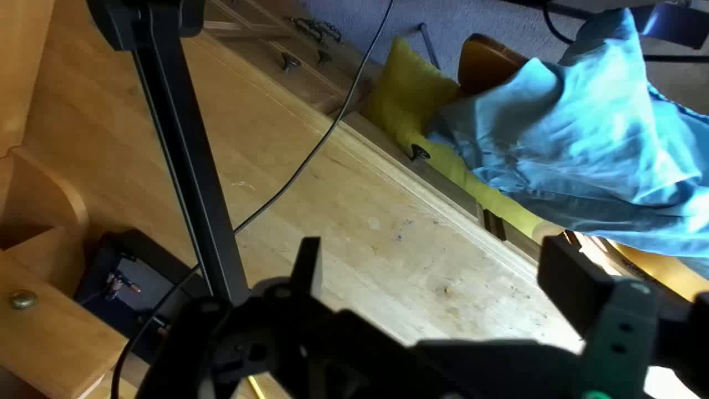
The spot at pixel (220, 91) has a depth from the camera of 49.4 centimetres.
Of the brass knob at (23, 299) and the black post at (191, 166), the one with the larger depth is the brass knob.
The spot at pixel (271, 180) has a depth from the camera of 52.2 centimetres.
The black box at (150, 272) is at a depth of 60.2 centimetres.
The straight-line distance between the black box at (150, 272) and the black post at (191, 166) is 41.7 centimetres.
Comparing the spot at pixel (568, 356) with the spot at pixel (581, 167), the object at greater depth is the spot at pixel (581, 167).
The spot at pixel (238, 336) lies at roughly 11.0 centimetres from the camera.
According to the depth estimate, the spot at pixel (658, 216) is 38.1 centimetres from the camera.
